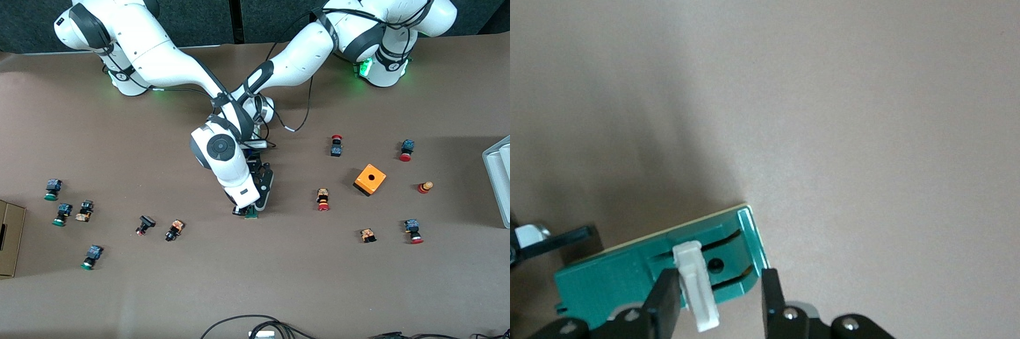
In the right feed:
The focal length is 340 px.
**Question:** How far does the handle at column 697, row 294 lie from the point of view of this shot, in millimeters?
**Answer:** 152 millimeters

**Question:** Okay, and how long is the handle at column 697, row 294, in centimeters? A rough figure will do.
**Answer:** 4 centimeters

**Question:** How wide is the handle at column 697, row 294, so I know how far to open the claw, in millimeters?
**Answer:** 13 millimeters

